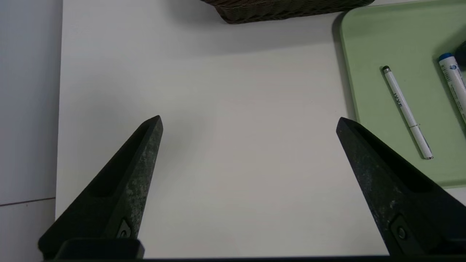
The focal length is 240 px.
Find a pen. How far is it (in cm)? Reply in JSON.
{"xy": [407, 110], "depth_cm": 31.8}
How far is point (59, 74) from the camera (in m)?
0.374
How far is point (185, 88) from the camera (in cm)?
34.6
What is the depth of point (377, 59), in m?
0.341
